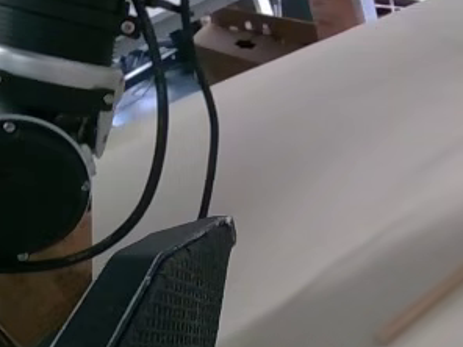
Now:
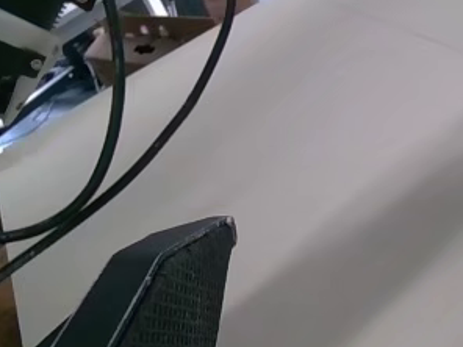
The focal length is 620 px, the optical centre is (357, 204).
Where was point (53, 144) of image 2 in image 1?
[149, 134]
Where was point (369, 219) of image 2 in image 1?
[443, 269]
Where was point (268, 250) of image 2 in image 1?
[337, 282]
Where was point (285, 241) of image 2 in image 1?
[356, 276]
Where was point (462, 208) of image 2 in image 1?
out of view
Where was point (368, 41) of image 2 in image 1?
out of view
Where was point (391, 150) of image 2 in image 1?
out of view
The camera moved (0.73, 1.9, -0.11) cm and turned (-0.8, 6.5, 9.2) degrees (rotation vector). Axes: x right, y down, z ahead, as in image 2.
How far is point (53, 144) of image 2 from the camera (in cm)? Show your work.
Same point in image 1: (149, 134)
Lens distortion: small
With the camera's turn undone = (149, 134) rotated by (0.8, -6.5, -9.2) degrees = (57, 163)
Disparity in y = 163 - 144 = 19 px
Pixels from centre = 163 - 204 = -41 px
Depth = (focal length * move down - pixels from centre * move ahead) / disparity = (620 * 1.9 - (-41) * (-0.11)) / 19 = (1178 - 4.51) / 19 = 1173.49 / 19 = 61.8 cm
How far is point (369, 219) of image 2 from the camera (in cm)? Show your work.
Same point in image 1: (443, 269)
Lens distortion: small
With the camera's turn undone = (443, 269) rotated by (0.8, -6.5, -9.2) degrees = (381, 251)
Disparity in y = 251 - 219 = 32 px
Pixels from centre = 251 - 204 = 47 px
Depth = (focal length * move down - pixels from centre * move ahead) / disparity = (620 * 1.9 - 47 * (-0.11)) / 32 = (1178 - (-5.17)) / 32 = 1183.17 / 32 = 37.0 cm
